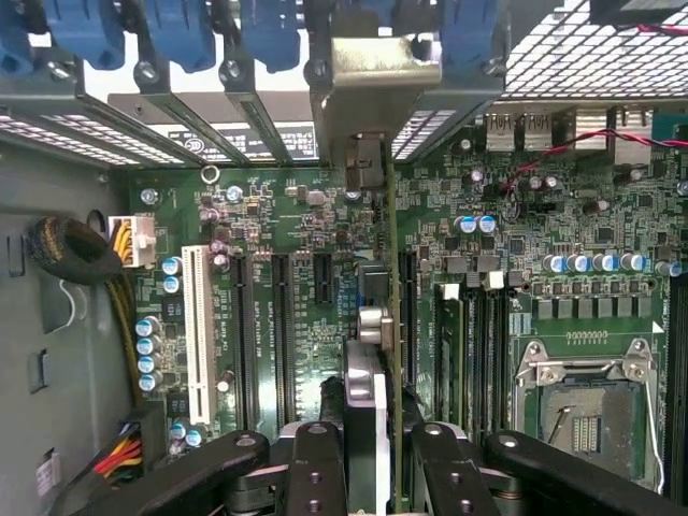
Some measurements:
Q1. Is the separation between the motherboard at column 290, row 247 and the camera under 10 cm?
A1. No

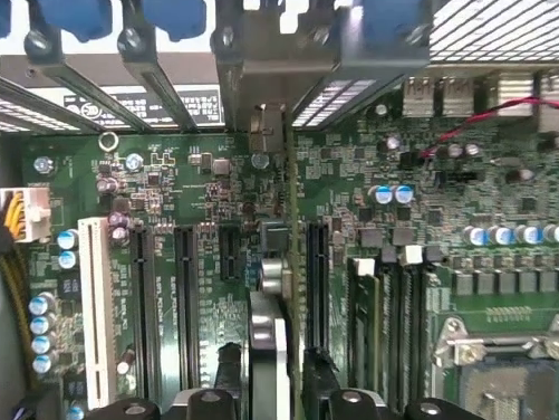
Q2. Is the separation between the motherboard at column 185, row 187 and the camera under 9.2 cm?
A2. No

